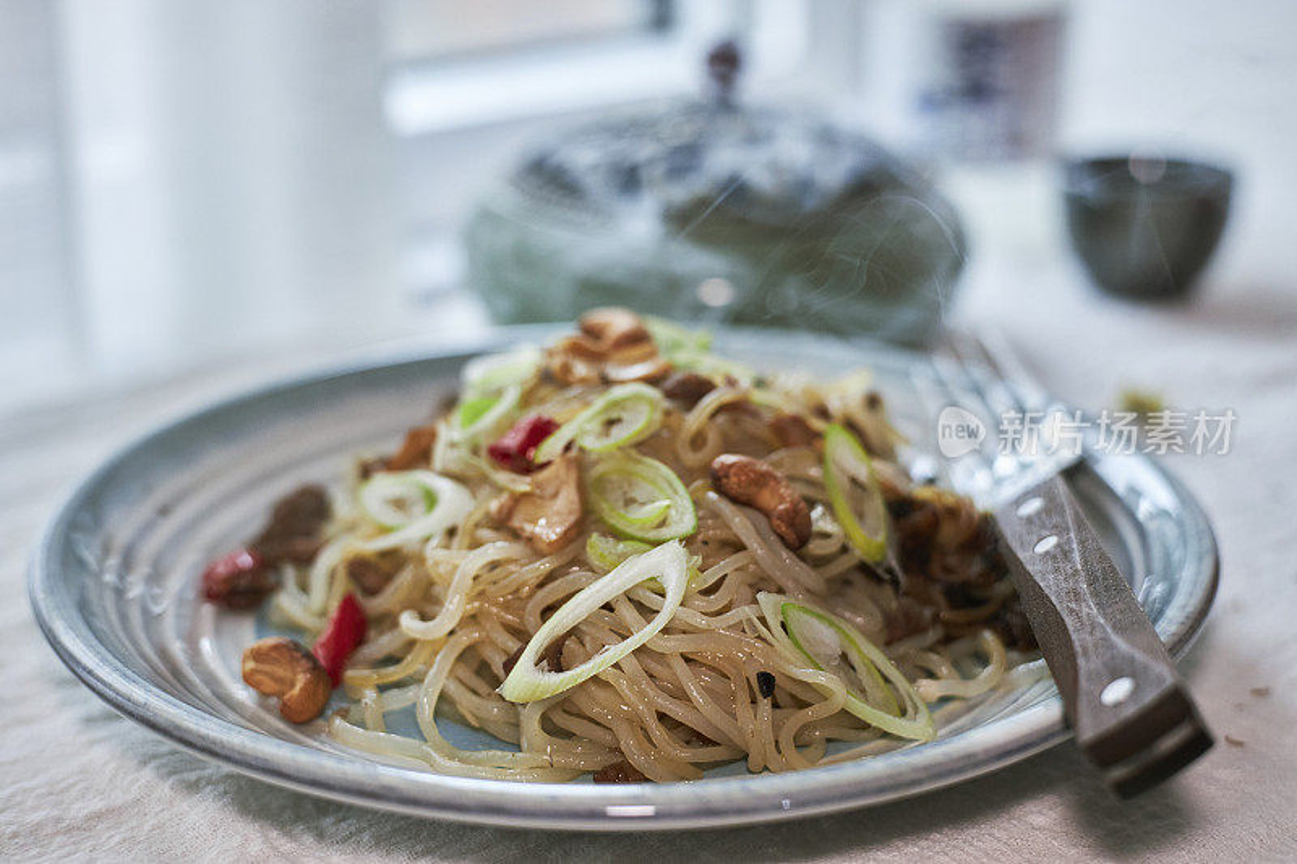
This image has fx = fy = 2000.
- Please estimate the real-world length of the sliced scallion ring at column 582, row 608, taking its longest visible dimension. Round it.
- 0.05 metres
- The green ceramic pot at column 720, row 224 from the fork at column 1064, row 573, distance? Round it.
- 0.24 metres
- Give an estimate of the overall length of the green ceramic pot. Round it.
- 0.16 metres
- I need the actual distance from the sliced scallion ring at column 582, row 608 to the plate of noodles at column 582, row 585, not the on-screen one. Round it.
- 0.02 metres
